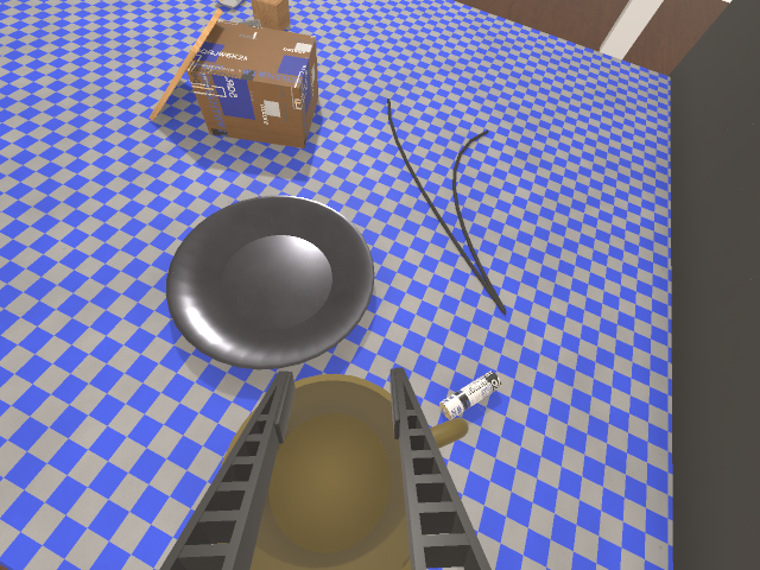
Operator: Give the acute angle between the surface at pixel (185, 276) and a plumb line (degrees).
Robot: 69 degrees
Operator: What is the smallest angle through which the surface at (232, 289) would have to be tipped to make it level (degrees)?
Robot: 0 degrees
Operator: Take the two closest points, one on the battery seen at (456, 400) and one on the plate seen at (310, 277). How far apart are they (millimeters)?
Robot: 86 mm
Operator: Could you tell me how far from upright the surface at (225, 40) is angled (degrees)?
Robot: 90 degrees
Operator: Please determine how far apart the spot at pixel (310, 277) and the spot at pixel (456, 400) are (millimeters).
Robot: 157 mm
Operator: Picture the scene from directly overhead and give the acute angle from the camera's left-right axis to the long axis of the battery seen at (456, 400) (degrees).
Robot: 30 degrees
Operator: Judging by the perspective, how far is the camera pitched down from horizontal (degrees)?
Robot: 60 degrees
